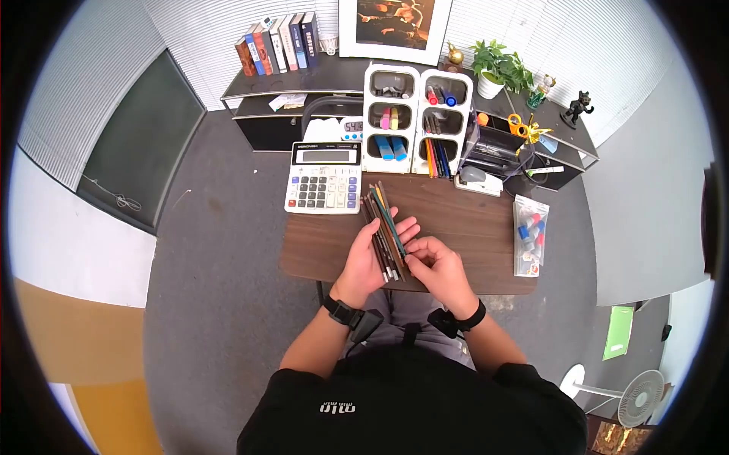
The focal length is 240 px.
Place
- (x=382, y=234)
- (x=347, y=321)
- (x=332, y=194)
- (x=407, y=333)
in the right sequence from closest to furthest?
1. (x=347, y=321)
2. (x=382, y=234)
3. (x=332, y=194)
4. (x=407, y=333)

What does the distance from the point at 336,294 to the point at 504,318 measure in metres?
1.193

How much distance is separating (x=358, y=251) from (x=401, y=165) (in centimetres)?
20.5

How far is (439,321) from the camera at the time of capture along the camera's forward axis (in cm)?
38.8

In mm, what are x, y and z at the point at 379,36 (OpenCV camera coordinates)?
(72, -875, 859)

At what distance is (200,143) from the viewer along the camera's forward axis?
57.70 inches

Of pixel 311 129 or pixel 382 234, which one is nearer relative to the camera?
pixel 382 234

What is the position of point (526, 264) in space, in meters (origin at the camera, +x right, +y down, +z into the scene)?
(0.372, 0.100, 0.435)

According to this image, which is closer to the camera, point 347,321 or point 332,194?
point 347,321

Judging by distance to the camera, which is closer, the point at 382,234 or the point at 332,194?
the point at 382,234

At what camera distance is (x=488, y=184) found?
0.495 m

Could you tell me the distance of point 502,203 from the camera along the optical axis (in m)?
0.493

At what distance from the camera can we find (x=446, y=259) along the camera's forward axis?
37.2 cm

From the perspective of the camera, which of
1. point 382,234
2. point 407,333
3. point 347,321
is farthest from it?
point 407,333

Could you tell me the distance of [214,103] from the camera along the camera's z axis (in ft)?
4.798

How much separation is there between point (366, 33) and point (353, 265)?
1067 mm

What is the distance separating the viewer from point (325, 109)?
1.062 m

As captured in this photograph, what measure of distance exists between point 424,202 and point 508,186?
0.799 feet

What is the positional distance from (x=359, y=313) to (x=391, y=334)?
214 millimetres

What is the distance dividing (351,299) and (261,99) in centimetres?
119.3

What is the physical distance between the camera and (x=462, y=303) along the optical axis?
0.347 m

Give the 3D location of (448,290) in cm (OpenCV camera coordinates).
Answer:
(13.9, 11.5, 35.6)

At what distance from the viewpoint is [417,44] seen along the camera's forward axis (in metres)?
0.877
